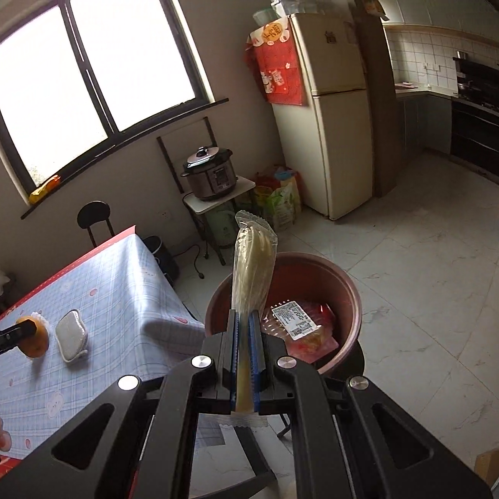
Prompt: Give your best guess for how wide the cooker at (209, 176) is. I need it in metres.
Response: It measures about 0.278 metres.

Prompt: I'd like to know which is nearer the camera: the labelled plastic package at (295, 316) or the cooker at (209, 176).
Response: The labelled plastic package, by the look of it.

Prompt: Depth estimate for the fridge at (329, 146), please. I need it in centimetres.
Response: Approximately 118.0 centimetres.

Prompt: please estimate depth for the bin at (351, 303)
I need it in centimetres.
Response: Roughly 34.6 centimetres from the viewpoint.

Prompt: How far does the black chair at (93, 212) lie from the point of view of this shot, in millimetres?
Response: Its depth is about 1024 millimetres.

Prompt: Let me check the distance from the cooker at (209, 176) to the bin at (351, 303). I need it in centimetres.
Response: Looks like 103.7 centimetres.

